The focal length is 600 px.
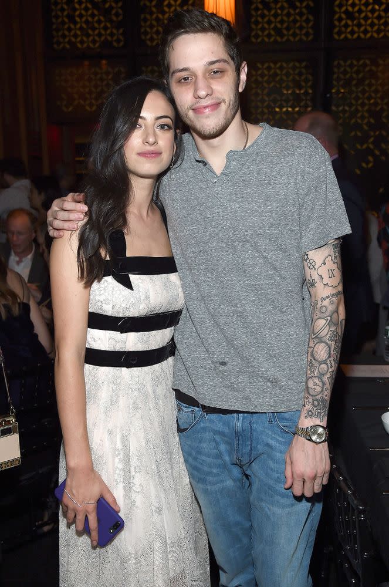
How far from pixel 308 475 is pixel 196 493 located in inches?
15.4

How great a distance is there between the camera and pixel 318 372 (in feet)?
5.15

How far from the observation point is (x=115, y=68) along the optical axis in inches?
256

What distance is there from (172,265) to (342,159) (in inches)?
198

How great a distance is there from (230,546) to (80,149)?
5.86 meters

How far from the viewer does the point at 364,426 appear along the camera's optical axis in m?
2.01

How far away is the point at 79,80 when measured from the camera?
655 cm

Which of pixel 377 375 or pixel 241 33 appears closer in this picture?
pixel 377 375

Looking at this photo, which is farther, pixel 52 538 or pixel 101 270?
pixel 52 538

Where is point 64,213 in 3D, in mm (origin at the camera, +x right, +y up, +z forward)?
(-358, 221, 1643)

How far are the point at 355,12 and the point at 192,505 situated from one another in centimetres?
581

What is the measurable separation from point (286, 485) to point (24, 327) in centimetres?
161

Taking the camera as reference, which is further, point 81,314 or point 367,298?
point 367,298

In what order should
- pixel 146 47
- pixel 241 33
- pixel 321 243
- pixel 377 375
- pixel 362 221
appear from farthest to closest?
pixel 146 47 > pixel 241 33 > pixel 362 221 > pixel 377 375 > pixel 321 243

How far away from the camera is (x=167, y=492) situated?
1729 millimetres

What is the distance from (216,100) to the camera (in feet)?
5.40

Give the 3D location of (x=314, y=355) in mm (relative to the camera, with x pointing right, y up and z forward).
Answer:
(317, -164, 1575)

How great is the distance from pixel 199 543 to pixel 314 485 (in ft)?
1.58

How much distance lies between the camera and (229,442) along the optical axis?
1.72 m

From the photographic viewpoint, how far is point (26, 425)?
2613mm

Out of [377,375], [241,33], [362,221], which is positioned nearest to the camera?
[377,375]

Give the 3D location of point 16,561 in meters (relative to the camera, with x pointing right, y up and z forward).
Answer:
(-0.82, -1.24, 2.75)

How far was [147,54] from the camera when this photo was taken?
6387 mm
